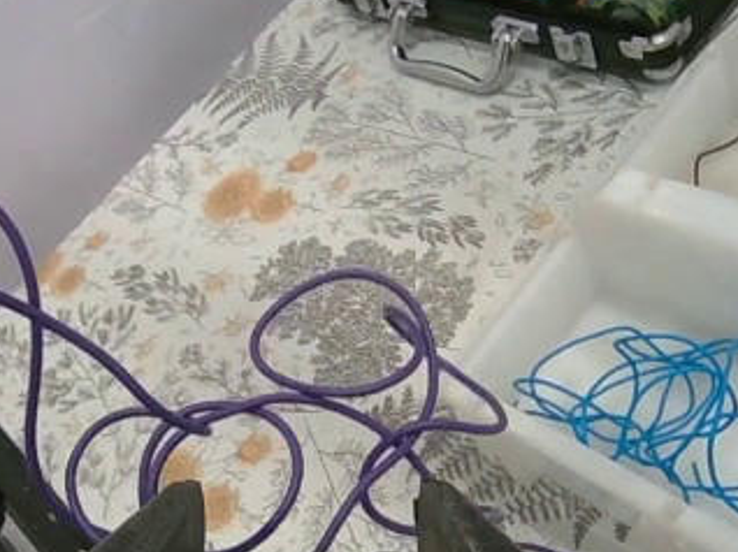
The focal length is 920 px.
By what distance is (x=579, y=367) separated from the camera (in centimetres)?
45.0

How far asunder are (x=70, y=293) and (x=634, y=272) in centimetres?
41.1

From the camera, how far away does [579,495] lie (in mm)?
410

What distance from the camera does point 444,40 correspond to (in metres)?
0.646

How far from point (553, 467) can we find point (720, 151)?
8.90 inches

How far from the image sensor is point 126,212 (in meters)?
0.690

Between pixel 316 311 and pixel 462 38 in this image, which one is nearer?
pixel 316 311

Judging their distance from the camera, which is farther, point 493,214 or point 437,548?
point 493,214

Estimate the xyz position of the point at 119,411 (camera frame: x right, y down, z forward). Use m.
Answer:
(-0.157, 0.085, 0.562)

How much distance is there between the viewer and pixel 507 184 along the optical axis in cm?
54.7

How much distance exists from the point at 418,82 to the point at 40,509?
1.227 feet

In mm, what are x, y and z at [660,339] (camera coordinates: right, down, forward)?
(137, 31, 438)

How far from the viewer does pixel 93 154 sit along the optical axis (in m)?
0.754

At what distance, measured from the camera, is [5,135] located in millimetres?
699

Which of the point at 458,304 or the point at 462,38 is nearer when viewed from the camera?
the point at 458,304

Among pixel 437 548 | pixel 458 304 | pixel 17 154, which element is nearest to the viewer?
pixel 437 548

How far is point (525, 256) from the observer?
0.509 m

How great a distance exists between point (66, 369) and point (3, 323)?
97mm

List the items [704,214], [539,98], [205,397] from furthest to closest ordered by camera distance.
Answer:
[539,98], [205,397], [704,214]

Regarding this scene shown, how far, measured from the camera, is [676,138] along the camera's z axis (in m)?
0.471

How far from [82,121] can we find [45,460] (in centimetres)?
29.7

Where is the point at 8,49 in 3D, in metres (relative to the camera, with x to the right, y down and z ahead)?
(-0.266, -0.166, 0.679)

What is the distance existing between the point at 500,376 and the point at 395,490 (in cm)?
7.9
